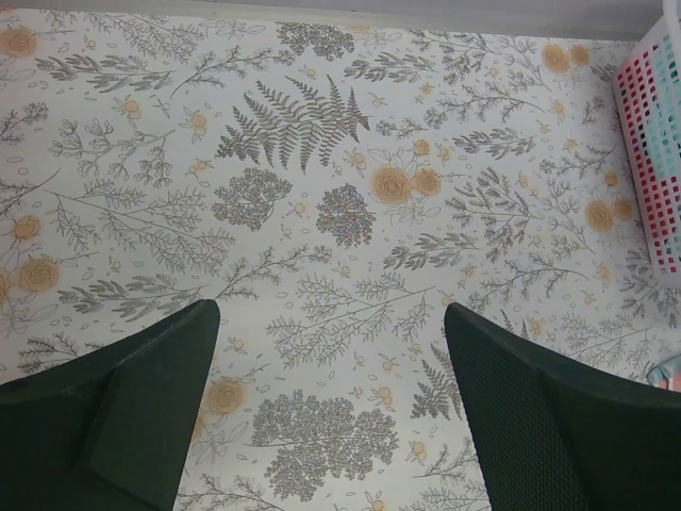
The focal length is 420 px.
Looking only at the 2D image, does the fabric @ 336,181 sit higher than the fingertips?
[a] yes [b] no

a

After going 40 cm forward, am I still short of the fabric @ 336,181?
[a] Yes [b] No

b

